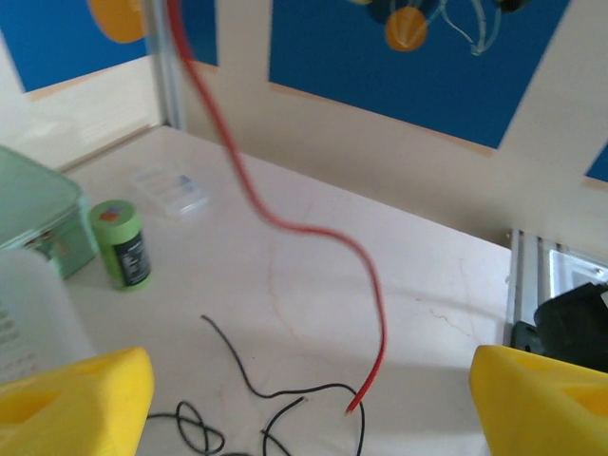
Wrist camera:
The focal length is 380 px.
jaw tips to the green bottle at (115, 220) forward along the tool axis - 29.1 centimetres.
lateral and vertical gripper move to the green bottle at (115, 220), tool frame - 20.6 centimetres to the left, then 9.4 centimetres down.
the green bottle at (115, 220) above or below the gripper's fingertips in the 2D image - Above.
